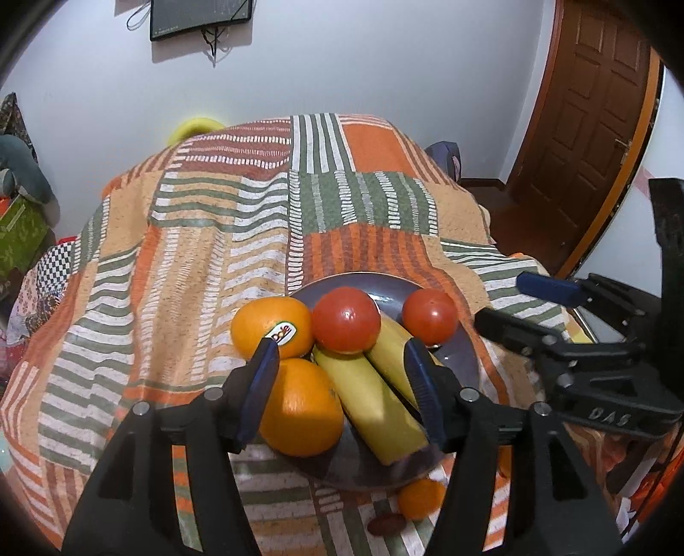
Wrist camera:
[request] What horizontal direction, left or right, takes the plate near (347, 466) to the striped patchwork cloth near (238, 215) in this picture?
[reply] Left
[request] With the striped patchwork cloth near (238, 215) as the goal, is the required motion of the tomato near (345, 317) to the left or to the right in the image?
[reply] Left
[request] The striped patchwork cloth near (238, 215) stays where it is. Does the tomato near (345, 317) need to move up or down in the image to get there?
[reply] Up
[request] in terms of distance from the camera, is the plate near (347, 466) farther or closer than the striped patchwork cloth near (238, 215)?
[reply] Closer
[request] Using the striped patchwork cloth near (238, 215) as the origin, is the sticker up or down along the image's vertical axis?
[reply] Down
